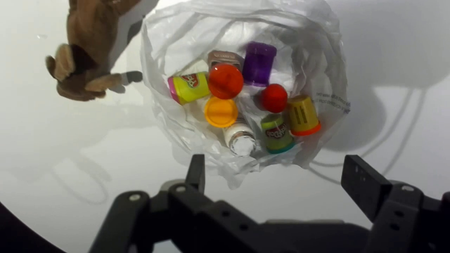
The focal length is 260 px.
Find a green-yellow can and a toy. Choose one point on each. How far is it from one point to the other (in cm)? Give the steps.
Green-yellow can: at (280, 143), depth ~ 43.1 cm
Toy: at (274, 94), depth ~ 40.3 cm
Offset across the image ~ 8.0 cm
Depth offset = 43.1 - 40.3 = 2.8 cm
Distance = sqrt(offset across the image**2 + depth offset**2) = sqrt(8.0**2 + 2.8**2) = 8.5 cm
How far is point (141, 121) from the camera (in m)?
0.447
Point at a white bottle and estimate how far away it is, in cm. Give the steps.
Location: (238, 134)
Edges: (231, 125), (250, 154)
Size in pixels = sqrt((250 - 231)**2 + (154 - 125)**2) = 35 px
True size ~ 5.2 cm
Depth = focal length * true size / size in pixels = 260 * 5.2 / 35 = 38.6 cm
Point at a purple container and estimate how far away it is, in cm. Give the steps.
Location: (261, 52)
Edges: (252, 85), (263, 43)
Size in pixels = sqrt((263 - 252)**2 + (85 - 43)**2) = 43 px
True size ~ 6.3 cm
Depth = focal length * true size / size in pixels = 260 * 6.3 / 43 = 38.1 cm
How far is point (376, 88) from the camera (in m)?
0.445
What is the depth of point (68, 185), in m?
0.499
